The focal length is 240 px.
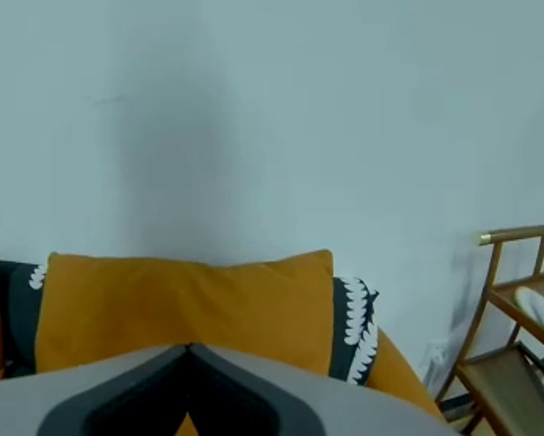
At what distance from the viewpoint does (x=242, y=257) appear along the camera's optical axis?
476mm

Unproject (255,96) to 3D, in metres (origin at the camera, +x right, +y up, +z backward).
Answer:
(-0.021, 0.218, -0.413)

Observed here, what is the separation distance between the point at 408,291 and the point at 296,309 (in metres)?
0.371

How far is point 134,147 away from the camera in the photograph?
15.62 inches

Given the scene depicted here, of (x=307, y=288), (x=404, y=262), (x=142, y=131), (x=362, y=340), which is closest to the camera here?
(x=307, y=288)

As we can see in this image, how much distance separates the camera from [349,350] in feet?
1.472

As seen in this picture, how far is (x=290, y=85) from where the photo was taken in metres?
0.417

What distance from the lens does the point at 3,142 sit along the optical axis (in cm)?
32.8

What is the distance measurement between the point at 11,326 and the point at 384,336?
36.07 inches

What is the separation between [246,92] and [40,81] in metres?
0.461

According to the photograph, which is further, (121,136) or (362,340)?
(362,340)

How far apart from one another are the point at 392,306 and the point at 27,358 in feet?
3.092

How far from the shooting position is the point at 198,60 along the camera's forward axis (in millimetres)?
382

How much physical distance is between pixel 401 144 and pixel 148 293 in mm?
539

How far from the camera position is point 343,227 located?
49.2cm

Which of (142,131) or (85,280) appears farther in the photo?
(142,131)

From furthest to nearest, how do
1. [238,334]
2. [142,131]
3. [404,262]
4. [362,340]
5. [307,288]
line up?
[404,262] → [362,340] → [142,131] → [307,288] → [238,334]

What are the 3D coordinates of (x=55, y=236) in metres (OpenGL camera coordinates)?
(-0.496, -0.040, -0.402)

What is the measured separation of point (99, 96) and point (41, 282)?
1.490ft

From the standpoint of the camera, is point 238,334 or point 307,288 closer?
point 238,334

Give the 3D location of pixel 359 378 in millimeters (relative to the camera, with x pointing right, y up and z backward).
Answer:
(188, -303, -424)

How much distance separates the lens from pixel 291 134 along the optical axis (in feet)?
1.435

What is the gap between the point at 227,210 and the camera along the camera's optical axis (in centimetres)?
45.1
